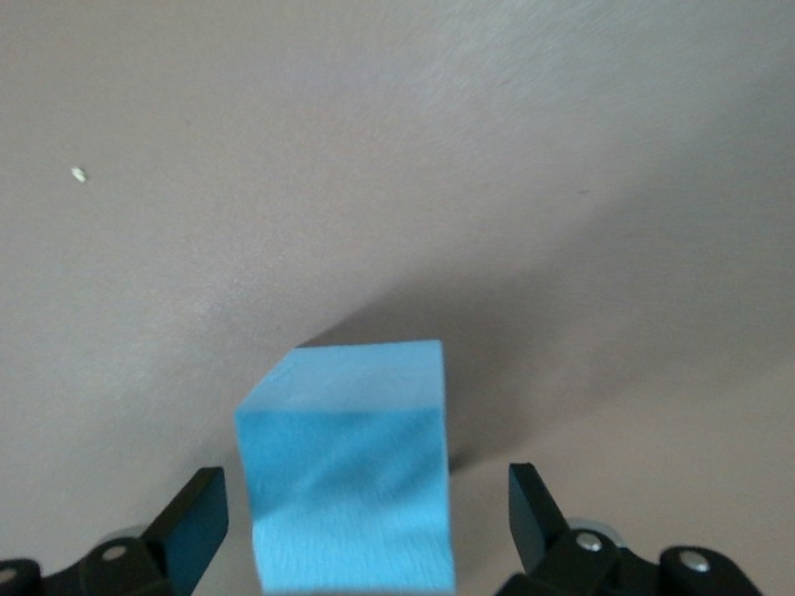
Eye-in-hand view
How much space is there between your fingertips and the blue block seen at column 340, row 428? That's about 1.8 inches.
